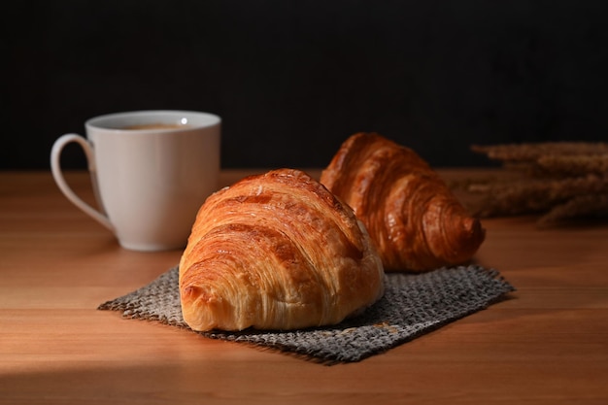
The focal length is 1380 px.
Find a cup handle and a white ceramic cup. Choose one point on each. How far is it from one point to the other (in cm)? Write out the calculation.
Cup handle: pixel (62, 181), depth ≈ 89.1 cm
White ceramic cup: pixel (148, 173), depth ≈ 86.2 cm
Difference in the image plane ≈ 5.9 cm
Depth difference = 89.1 − 86.2 = 2.9 cm
Straight-line distance = √(difference in the image plane² + depth difference²) = √(5.9² + 2.9²) = 6.6 cm
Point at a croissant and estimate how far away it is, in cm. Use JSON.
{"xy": [276, 256], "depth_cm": 71.0}
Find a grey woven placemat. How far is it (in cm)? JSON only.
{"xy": [354, 333], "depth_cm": 70.9}
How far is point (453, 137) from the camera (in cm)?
118.4
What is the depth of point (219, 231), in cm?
73.1
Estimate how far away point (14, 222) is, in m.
0.959
